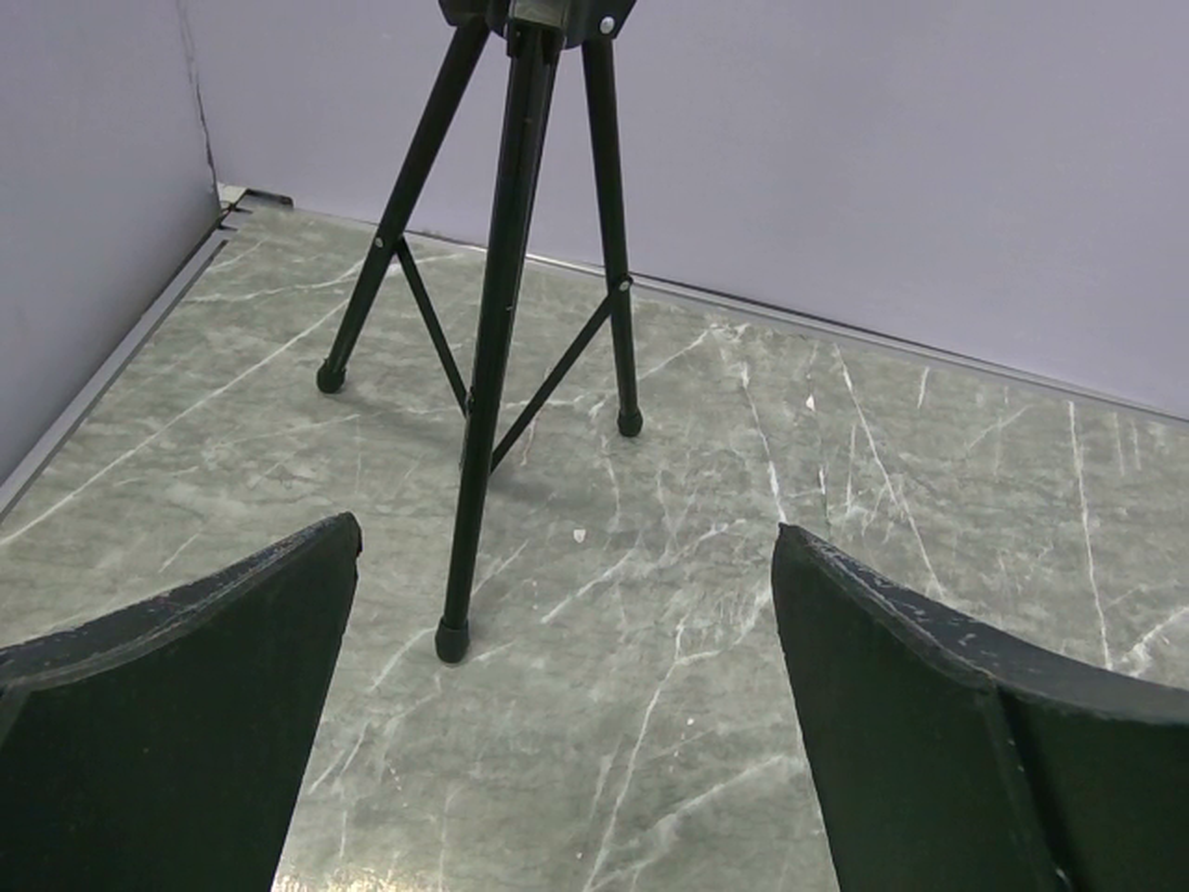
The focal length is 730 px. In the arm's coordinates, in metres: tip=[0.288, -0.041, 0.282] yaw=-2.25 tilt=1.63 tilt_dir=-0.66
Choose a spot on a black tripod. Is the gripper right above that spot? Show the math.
Black tripod: at (547, 32)
Going straight down, the gripper lands at: (450, 864)
Gap right in the image ≈ -0.021 m (measured parallel to the ground, though from here the point appears right of the landing spot)
Gap up in the image ≈ 0.187 m
Image right, in the arm's axes = (cos(yaw), sin(yaw)) = (cos(-2.25), sin(-2.25)) = (-0.628, -0.778)
Image up, in the arm's axes = (-sin(yaw), cos(yaw)) = (0.778, -0.628)
Move = gap right * image right + gap up * image up = -0.021 * (-0.628, -0.778) + 0.187 * (0.778, -0.628) = (0.159, -0.101) m
New position = tip + move = (0.288, -0.041) + (0.159, -0.101) = (0.447, -0.142) m
Length of the move = sqrt(0.159^2 + (-0.101)^2) = 0.188 m
Lined up (within 0.02 m)? 0.188 >= 0.02, so no
